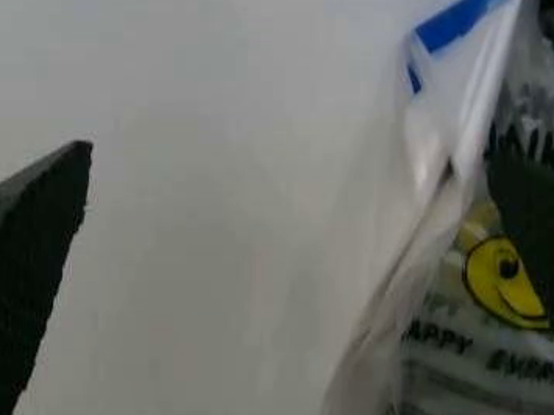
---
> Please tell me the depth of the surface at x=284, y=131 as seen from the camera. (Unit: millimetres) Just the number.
411
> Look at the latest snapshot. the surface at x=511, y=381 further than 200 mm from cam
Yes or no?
Yes.
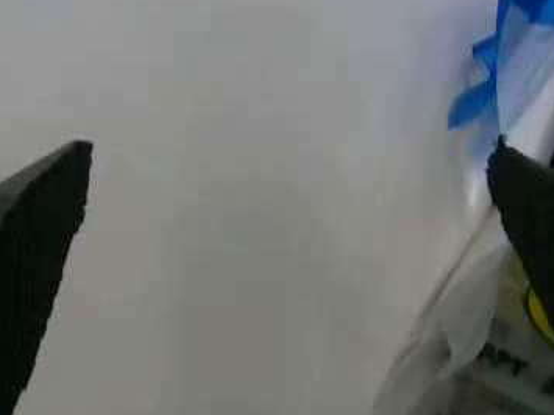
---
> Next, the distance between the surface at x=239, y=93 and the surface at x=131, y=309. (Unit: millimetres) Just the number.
190
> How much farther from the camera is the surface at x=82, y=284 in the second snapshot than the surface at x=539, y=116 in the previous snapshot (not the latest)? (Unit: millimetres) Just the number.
73
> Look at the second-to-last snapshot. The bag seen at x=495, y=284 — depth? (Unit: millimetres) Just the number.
436
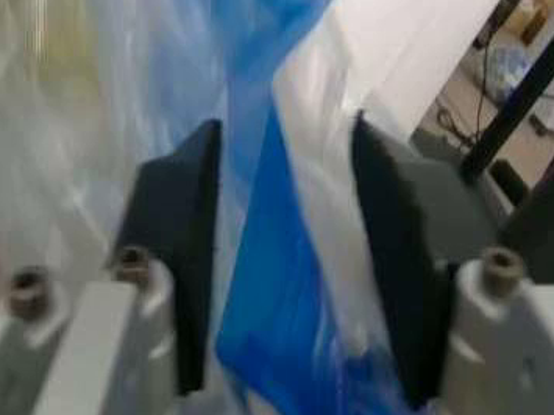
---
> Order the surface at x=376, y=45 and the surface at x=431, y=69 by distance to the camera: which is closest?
surface at x=376, y=45
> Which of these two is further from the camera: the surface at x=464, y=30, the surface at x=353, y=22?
surface at x=464, y=30
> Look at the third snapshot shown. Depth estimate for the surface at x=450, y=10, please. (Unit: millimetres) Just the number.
514
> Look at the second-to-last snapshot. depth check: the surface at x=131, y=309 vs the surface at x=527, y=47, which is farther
surface at x=131, y=309
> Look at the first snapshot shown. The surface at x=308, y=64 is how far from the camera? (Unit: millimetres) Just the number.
398
